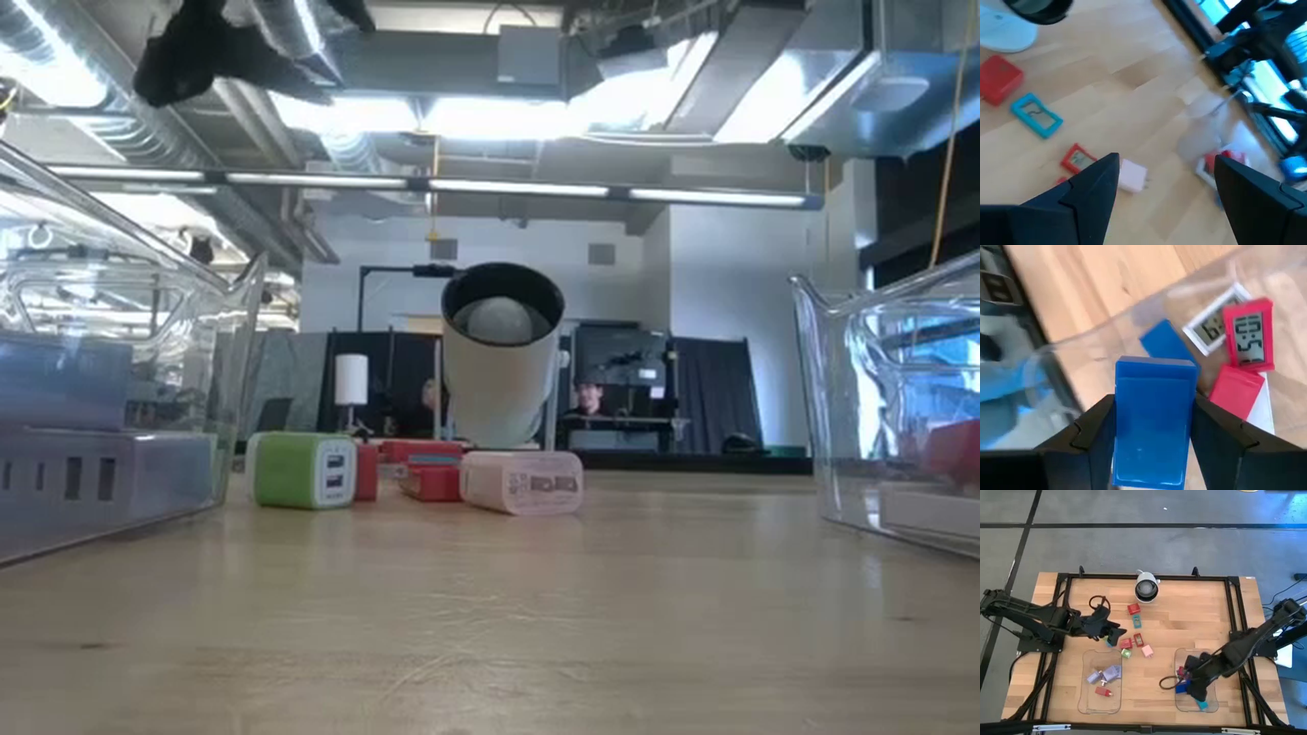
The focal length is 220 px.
- please estimate depth for the red block near x=1236, y=392
Tell me briefly.
- The camera is 19.3 cm from the red block near x=1236, y=392.
- How far back from the lens is the blue block near x=1153, y=423? Tell me briefly.
- Depth: 9.6 cm.
- Depth of the point at x=1141, y=479 from the viewer? Tell me briefly.
- Somewhere near 10.0 cm.
